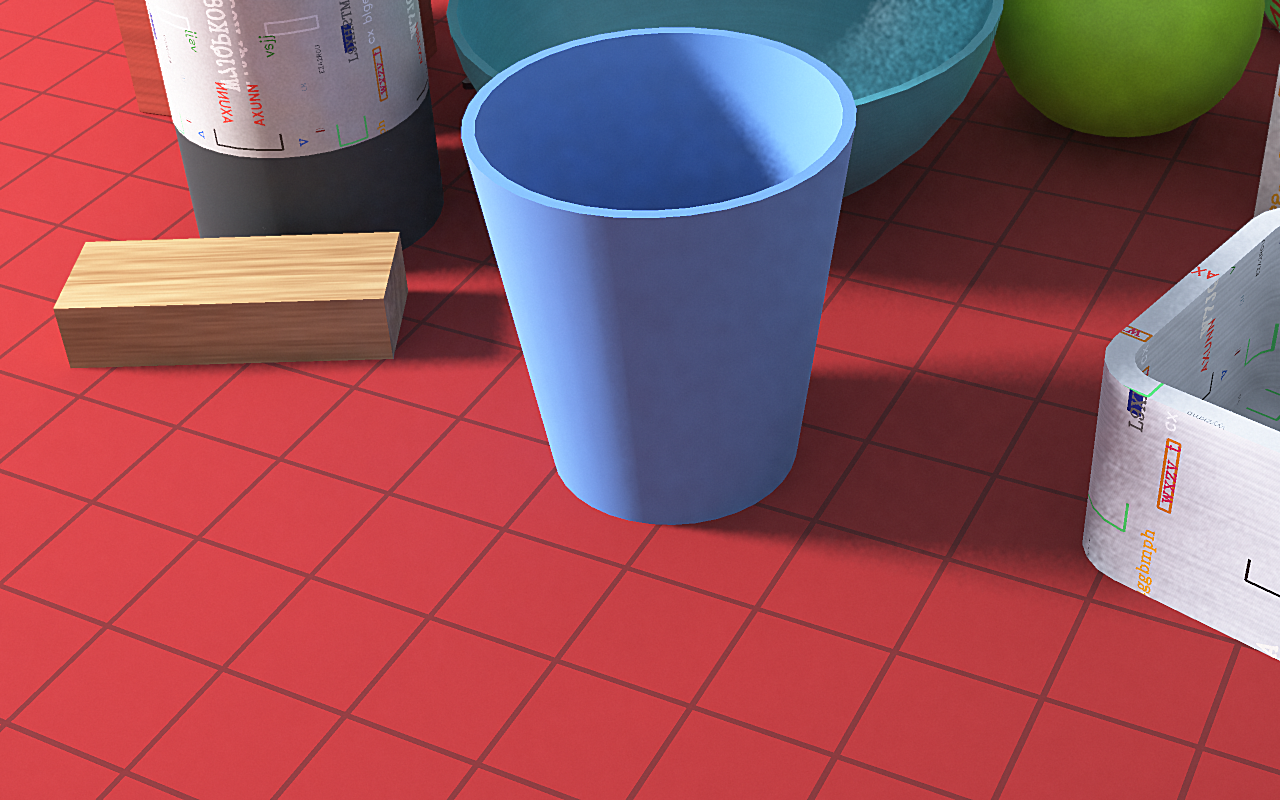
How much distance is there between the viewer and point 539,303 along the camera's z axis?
16.29 inches

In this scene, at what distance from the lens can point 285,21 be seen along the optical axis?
499 millimetres

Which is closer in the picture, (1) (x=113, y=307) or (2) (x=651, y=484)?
(2) (x=651, y=484)

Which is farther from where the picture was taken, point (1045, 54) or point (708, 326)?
point (1045, 54)

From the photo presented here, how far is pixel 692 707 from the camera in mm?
401

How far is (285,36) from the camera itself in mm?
501

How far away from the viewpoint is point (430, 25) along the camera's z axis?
651mm

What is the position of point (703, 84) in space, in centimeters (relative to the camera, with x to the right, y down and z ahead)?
(1.6, -7.7, 45.5)

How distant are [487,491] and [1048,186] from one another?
8.31 inches

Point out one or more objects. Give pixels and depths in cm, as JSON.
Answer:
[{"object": "cup", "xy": [669, 296], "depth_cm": 39.8}]

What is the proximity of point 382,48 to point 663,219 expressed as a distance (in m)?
0.168

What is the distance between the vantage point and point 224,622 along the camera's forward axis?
0.430m

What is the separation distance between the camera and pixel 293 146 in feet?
1.710

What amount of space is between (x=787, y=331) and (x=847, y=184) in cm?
11.6

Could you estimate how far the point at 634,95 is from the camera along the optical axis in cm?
45.8

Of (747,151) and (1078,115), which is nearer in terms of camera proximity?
(747,151)

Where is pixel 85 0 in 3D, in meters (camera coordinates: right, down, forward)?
(-0.212, -0.153, 0.712)

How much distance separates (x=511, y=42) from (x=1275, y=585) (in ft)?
0.998
